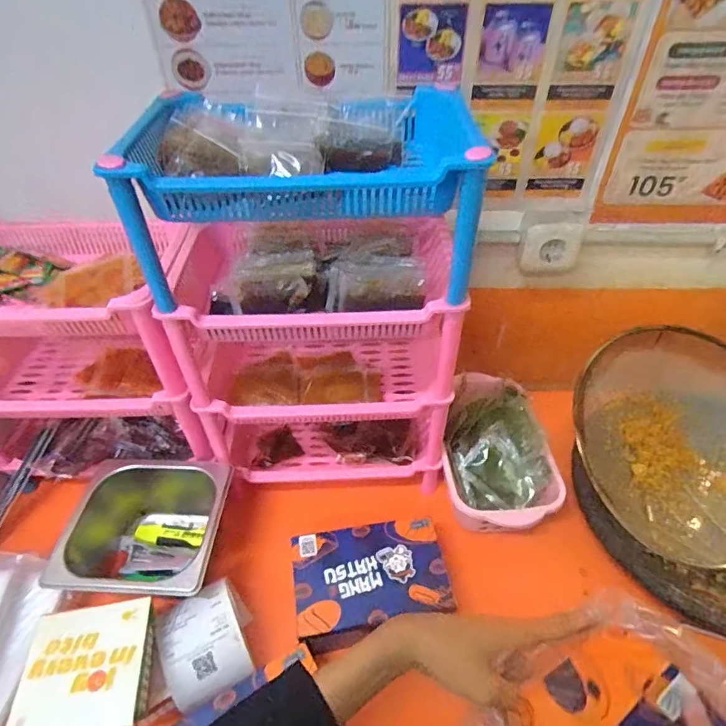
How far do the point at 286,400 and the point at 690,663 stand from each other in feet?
1.476

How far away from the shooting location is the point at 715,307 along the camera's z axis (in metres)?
0.742

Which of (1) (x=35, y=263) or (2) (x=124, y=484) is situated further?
(2) (x=124, y=484)

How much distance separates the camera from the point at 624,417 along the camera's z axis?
26.11 inches

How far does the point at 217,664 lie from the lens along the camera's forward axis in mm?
484

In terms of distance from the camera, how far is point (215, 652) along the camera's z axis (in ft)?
1.593

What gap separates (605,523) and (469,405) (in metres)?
0.220

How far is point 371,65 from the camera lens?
0.546 metres

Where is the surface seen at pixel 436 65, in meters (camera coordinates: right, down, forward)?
(0.084, -0.339, 0.547)

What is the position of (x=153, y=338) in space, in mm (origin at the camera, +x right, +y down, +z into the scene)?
(-212, -25, 485)

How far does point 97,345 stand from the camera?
2.247 ft

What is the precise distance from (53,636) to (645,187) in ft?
2.813

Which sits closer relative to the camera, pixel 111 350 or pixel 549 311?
pixel 111 350

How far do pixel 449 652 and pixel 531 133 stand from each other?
579mm

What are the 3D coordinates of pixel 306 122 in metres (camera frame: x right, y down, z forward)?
(-0.054, -0.227, 0.453)

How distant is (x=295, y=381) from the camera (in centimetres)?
59.7

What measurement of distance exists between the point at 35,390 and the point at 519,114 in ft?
2.345

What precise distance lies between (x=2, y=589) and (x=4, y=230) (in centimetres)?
39.8

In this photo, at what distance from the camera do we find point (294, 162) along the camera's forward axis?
16.30 inches

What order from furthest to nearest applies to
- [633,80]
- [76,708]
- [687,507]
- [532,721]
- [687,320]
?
[687,320], [687,507], [633,80], [76,708], [532,721]

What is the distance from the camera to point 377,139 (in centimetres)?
44.5

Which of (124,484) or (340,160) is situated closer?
(340,160)

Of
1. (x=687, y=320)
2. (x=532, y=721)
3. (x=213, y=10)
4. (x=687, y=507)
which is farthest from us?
(x=687, y=320)
